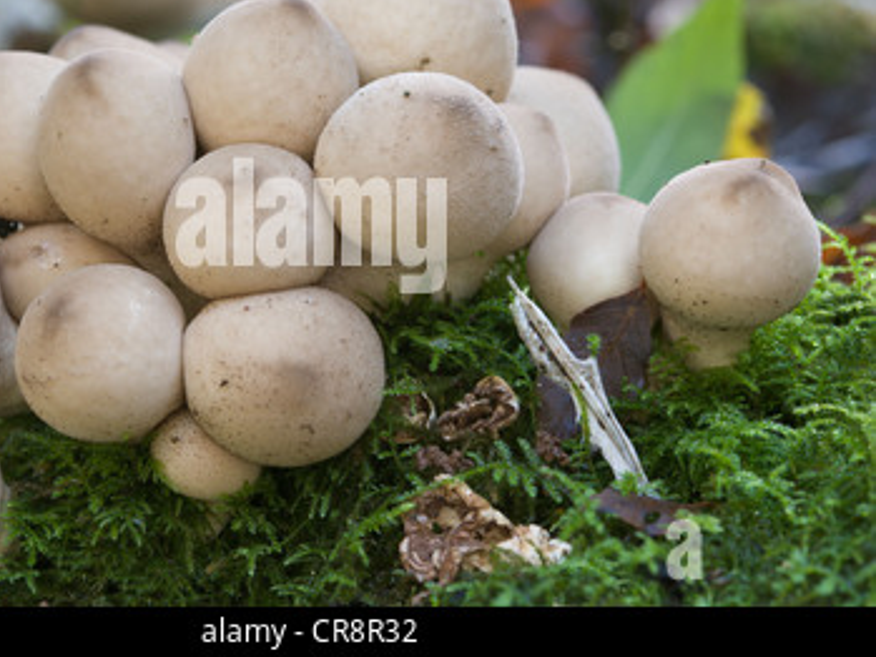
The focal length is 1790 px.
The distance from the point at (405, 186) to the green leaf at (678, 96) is 12 centimetres.
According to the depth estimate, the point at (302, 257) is 23 centimetres from the camera.
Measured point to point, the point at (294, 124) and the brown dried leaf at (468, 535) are 6 centimetres apart.
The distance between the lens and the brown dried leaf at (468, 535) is 22 centimetres.
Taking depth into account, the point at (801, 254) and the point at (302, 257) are 6 centimetres apart.
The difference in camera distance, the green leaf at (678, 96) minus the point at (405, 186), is 11 centimetres.
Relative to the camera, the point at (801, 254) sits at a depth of 22 centimetres.
